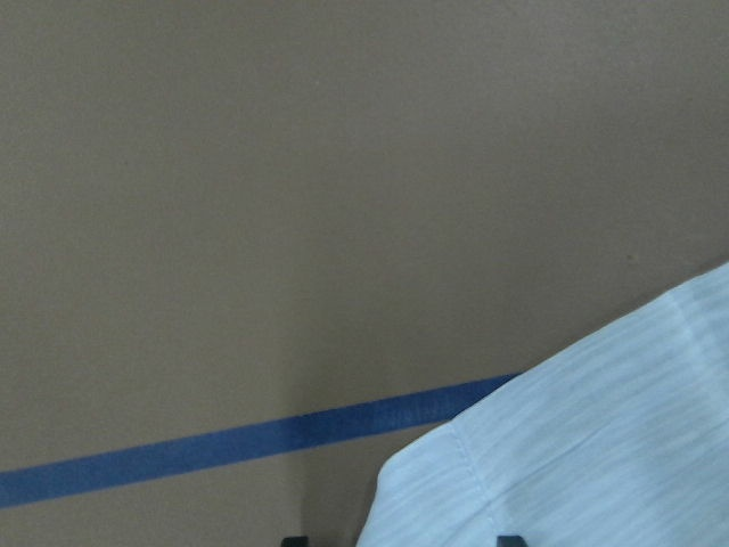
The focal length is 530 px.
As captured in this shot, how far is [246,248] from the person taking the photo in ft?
0.529

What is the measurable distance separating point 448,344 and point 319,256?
48 mm

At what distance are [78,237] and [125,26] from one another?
0.067 meters

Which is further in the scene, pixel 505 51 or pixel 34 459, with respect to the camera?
pixel 505 51

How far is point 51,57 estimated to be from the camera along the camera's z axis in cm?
16.1

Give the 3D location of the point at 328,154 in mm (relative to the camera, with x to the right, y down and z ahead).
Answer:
(-11, -38, 166)

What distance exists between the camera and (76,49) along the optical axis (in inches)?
6.37

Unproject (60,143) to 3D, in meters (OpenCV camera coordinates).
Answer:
(-0.092, -0.040, 0.159)

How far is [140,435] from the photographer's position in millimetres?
155

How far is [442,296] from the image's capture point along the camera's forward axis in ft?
0.542

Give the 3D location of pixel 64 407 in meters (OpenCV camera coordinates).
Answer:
(-0.087, 0.038, 0.154)

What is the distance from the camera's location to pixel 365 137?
6.57 inches

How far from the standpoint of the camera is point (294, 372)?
16.0cm

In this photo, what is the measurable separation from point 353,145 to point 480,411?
0.091 meters

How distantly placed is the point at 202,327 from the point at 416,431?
2.83 inches

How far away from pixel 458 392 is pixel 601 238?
0.068m

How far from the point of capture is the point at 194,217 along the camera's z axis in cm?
16.1

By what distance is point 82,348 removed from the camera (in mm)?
155

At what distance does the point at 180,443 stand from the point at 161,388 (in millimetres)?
17
